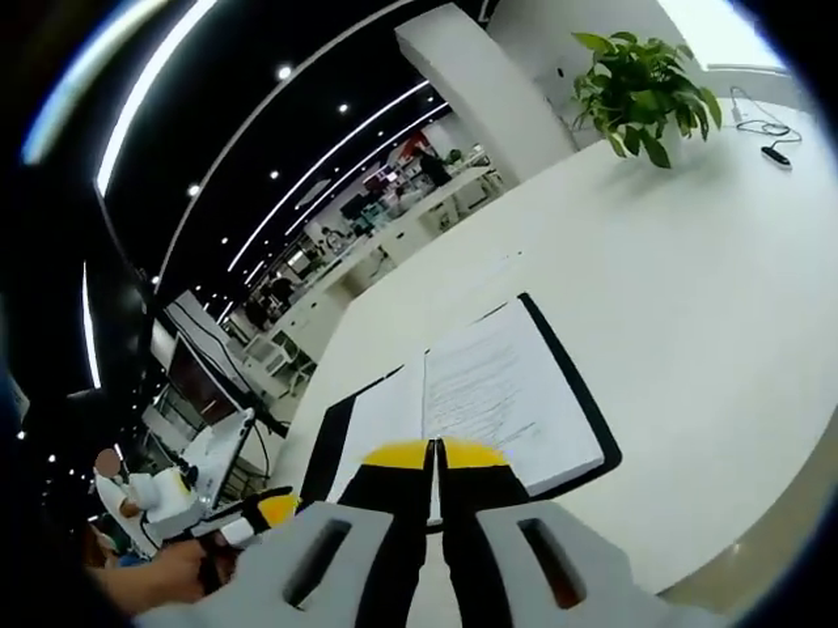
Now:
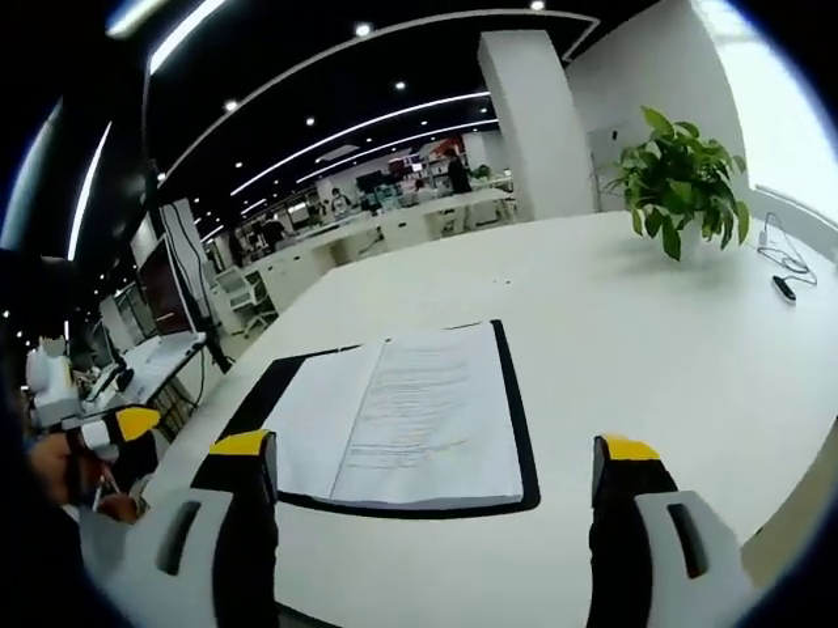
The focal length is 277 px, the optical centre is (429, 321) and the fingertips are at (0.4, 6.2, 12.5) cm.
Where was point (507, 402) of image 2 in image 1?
[560, 371]
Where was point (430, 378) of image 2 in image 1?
[479, 374]
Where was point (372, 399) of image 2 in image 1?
[431, 414]
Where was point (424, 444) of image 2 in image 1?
[496, 439]
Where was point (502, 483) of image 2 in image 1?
[581, 451]
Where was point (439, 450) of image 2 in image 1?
[512, 440]
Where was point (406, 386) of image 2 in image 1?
[459, 390]
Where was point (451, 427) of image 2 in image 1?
[515, 414]
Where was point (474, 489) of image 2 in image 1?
[558, 465]
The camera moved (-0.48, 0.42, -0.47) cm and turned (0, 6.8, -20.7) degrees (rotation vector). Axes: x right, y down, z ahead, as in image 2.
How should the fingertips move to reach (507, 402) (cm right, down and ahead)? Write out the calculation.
In image 1: (560, 371)
Lens distortion: small
Without the rotation = (560, 371) rotated by (0, -6.8, 20.7) degrees = (498, 404)
Disparity in x = 498 − 507 = -9 px, too small to triangulate
Estimated depth ≈ 28.9 cm
Right of the camera ≈ 8.6 cm
Down from the camera ≈ 9.0 cm
Offset = (right, down, depth) − fingertips = (8.6, 9.0, 28.9) − (0.4, 6.2, 12.5) = (8.2, 2.8, 16.4) cm
Between the fingers? no
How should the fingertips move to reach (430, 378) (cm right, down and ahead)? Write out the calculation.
In image 1: (479, 374)
Lens distortion: small
Without the rotation = (479, 374) rotated by (0, -6.8, 20.7) degrees = (425, 382)
Disparity in x = 425 − 430 = -5 px, too small to triangulate
Estimated depth ≈ 36.0 cm
Right of the camera ≈ 0.1 cm
Down from the camera ≈ 7.6 cm
Offset = (right, down, depth) − fingertips = (0.1, 7.6, 36.0) − (0.4, 6.2, 12.5) = (-0.3, 1.4, 23.5) cm
Between the fingers? no
